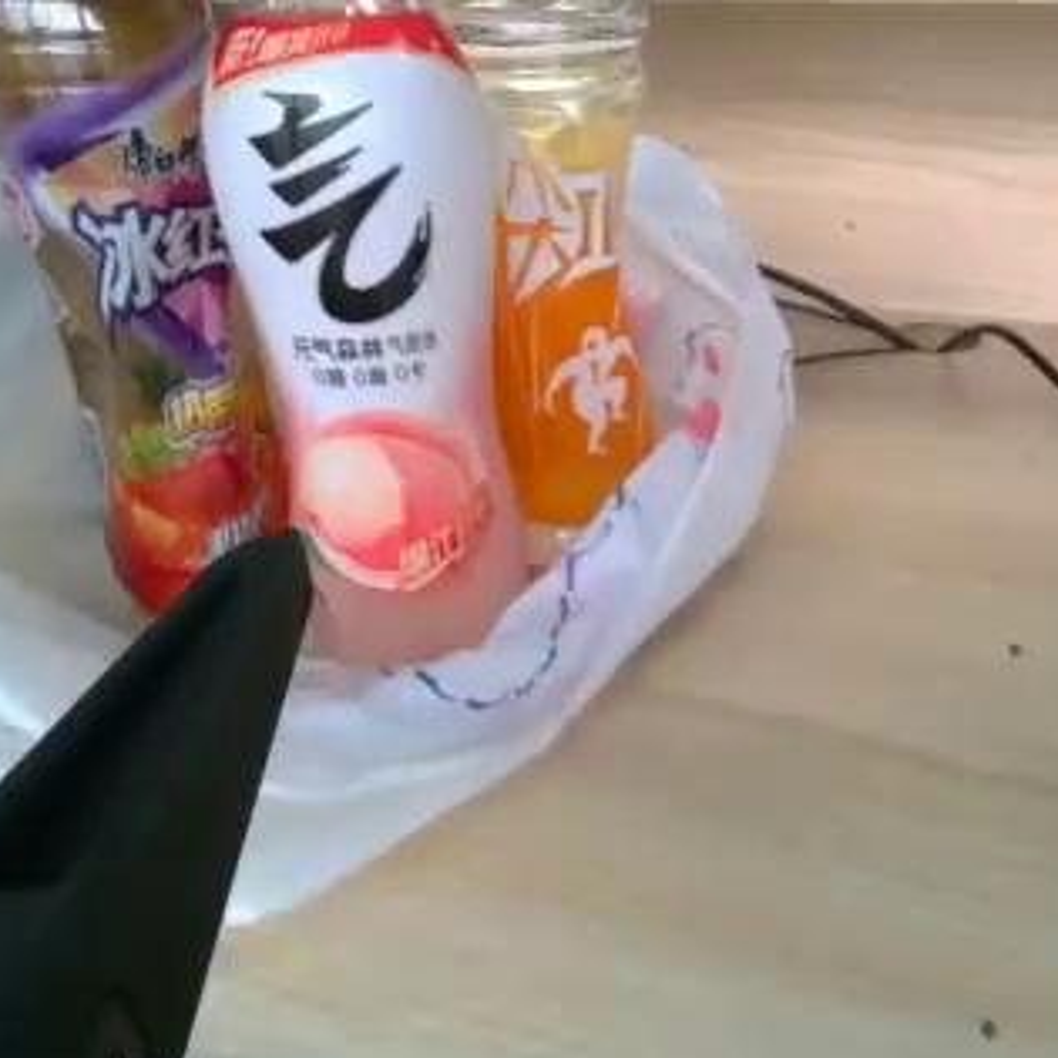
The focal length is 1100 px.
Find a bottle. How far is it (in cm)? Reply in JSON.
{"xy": [350, 129], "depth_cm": 23.9}
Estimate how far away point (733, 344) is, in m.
0.38
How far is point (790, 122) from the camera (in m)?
0.58
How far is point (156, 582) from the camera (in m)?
0.36
